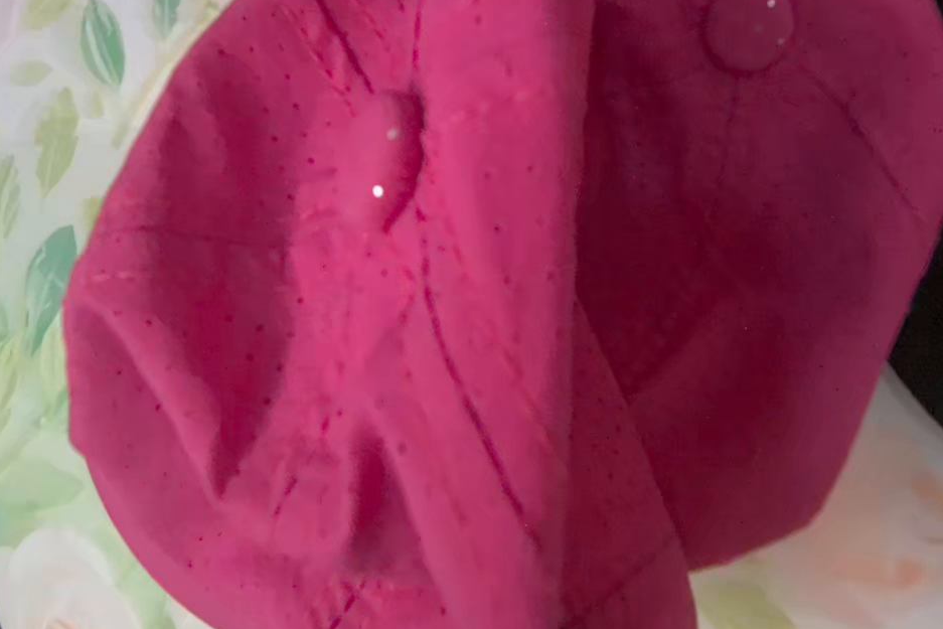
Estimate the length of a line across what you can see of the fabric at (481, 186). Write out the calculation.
True span: about 14.5 cm
Edge pixels: (182, 65), (886, 352)
Span in pixels = sqrt((886 - 182)^2 + (352 - 65)^2) = 760 px
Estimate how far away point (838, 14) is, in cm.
13.1
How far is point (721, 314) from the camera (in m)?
0.130
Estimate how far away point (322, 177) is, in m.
0.124
